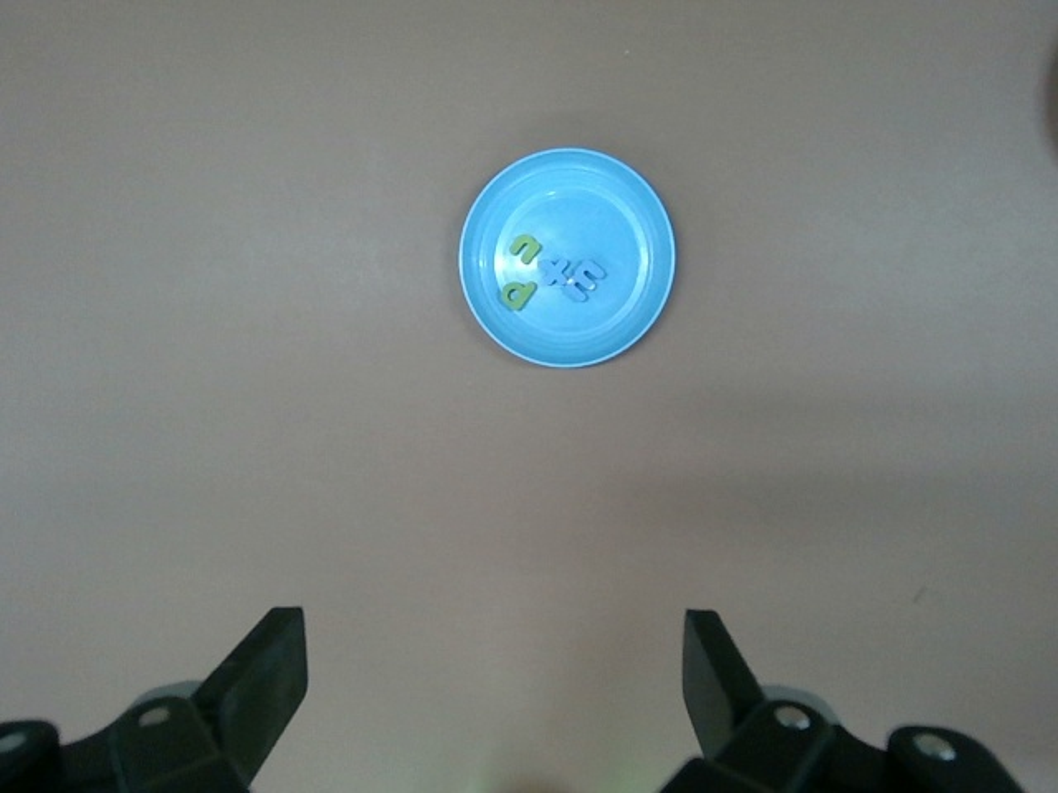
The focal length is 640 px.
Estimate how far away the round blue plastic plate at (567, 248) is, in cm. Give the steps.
Physical span ≈ 19.7 cm
Opposite edges: (567, 149), (567, 365)
Apparent span = 365 - 149 = 216 px
Depth = focal length · physical span / apparent span = 640 · 19.7 / 216 = 58.4 cm
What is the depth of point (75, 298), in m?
0.649
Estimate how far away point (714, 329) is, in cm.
61.5
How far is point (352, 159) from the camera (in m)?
0.614
